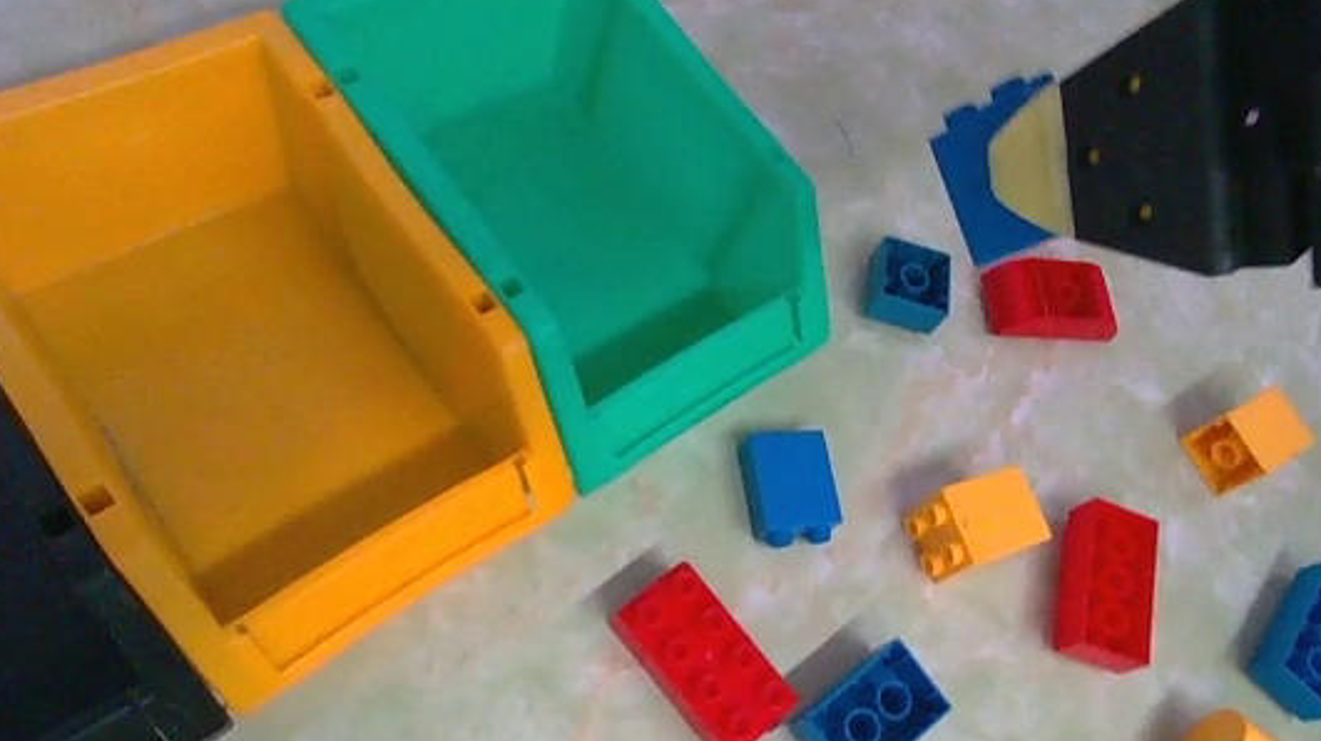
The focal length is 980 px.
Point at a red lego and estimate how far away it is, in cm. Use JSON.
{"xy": [677, 630], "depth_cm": 33.4}
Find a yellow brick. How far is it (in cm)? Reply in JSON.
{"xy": [986, 518], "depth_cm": 37.3}
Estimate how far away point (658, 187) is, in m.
0.406
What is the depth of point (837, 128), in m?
0.468
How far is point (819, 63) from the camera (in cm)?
48.1
